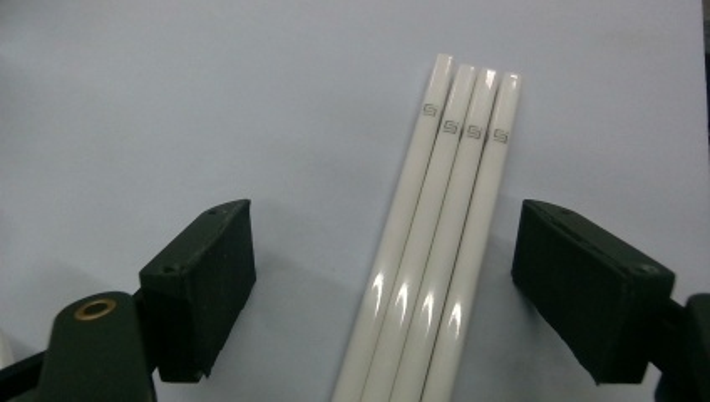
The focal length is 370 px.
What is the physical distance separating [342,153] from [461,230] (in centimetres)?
4.6

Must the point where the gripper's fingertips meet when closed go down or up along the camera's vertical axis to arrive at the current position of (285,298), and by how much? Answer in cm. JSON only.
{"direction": "down", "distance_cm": 2.1}

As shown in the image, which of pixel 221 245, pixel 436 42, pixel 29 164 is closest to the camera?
pixel 221 245

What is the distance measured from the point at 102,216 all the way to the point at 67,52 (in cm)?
8.3

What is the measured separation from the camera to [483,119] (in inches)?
4.77

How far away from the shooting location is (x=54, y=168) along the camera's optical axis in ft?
0.40

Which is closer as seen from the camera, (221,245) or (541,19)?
(221,245)

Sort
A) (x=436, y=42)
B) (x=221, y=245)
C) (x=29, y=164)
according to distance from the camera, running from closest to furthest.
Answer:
1. (x=221, y=245)
2. (x=29, y=164)
3. (x=436, y=42)

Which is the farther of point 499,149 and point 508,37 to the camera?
point 508,37

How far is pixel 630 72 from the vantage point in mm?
140

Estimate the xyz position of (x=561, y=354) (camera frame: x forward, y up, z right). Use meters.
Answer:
(0.094, -0.040, 0.054)

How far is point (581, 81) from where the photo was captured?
0.14 metres

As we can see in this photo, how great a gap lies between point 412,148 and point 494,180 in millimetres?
27

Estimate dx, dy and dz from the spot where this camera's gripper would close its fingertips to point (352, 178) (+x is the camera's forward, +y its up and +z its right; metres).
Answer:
(0.006, 0.014, -0.009)

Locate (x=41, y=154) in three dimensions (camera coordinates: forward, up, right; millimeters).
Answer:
(123, 16, -106)

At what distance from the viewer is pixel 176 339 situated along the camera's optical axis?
61 mm

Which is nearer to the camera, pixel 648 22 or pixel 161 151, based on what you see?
pixel 161 151

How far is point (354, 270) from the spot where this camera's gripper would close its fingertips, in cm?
1.8

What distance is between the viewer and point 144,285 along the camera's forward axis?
58mm

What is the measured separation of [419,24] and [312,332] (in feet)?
0.43

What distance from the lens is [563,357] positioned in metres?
0.09

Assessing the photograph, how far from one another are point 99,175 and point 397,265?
10.1cm

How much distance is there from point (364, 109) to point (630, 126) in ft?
0.31

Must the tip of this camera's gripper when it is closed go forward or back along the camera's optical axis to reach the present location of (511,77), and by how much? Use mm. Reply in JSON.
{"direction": "forward", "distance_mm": 18}

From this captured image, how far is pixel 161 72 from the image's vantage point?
0.463 ft

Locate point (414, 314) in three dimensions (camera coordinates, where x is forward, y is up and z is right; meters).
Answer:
(0.095, -0.030, 0.016)

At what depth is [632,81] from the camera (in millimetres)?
138
